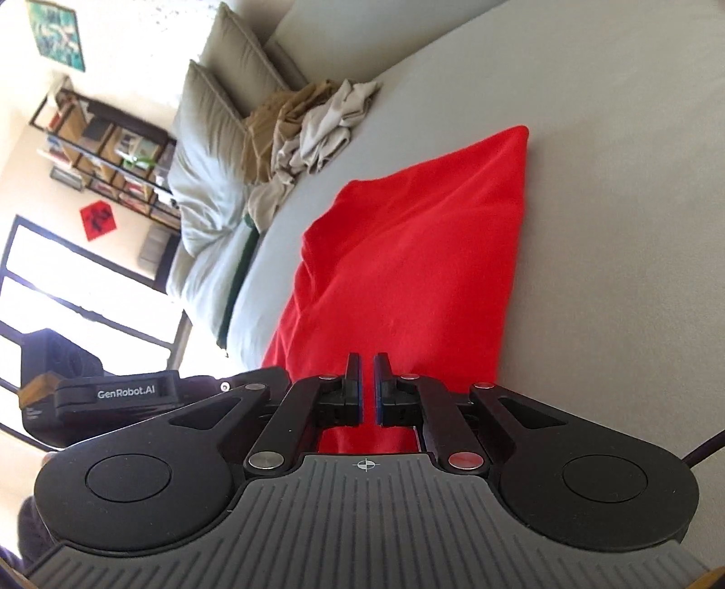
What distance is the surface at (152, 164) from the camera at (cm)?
About 153.5 cm from the camera.

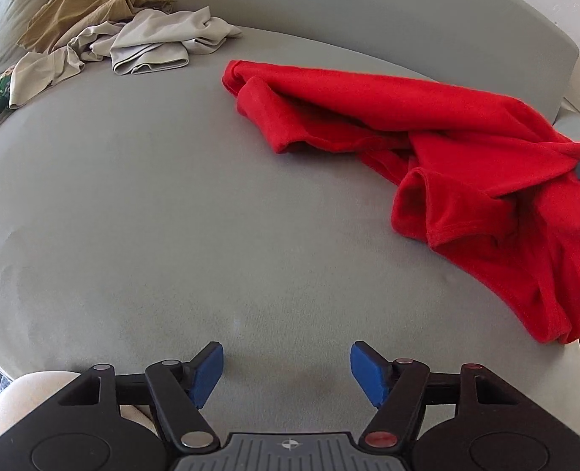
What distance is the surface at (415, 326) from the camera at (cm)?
About 19.6 cm from the camera.

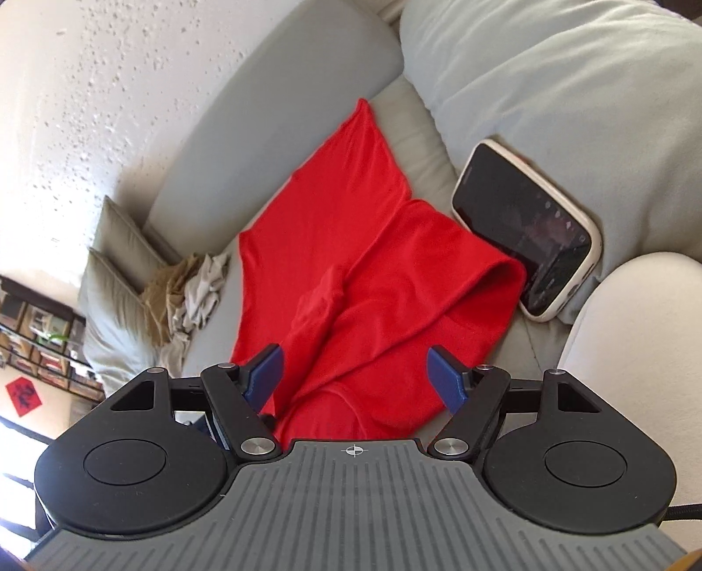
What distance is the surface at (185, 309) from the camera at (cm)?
About 78.7 cm from the camera.

